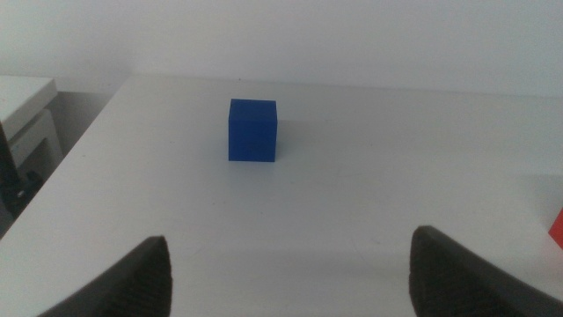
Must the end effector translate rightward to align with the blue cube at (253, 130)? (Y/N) N
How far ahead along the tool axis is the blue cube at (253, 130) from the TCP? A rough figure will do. 30 centimeters
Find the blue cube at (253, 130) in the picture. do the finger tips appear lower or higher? lower
